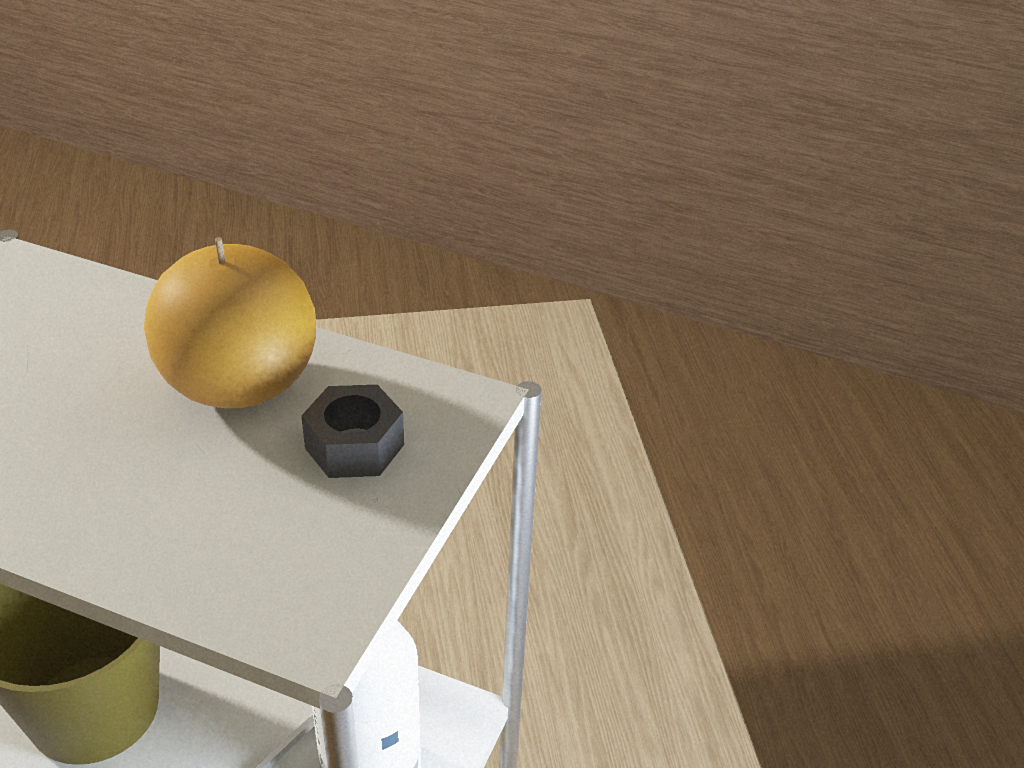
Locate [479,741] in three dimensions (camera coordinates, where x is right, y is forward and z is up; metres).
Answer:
(-0.016, 0.595, -0.178)

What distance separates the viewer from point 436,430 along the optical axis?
456mm

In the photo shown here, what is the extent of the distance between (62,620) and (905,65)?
2.131 m

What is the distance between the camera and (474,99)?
2789 millimetres

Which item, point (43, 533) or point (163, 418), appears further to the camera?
point (163, 418)

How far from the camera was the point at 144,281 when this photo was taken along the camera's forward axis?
1.716 ft

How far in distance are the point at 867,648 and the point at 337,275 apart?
5.119 feet

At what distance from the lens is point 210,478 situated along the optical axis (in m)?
0.433

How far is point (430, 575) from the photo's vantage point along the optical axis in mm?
1233

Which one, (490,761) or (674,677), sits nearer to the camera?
(490,761)

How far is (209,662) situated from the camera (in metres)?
0.381

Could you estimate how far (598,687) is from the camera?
1.136m

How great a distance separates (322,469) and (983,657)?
6.619 feet

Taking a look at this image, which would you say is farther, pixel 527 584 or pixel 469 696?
pixel 469 696

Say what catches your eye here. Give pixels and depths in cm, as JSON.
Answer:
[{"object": "nut", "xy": [353, 415], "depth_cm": 45.1}]

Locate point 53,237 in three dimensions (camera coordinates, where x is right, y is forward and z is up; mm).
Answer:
(-1187, 3089, 379)

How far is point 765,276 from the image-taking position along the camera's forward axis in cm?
275.2

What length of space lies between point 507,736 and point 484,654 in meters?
0.540
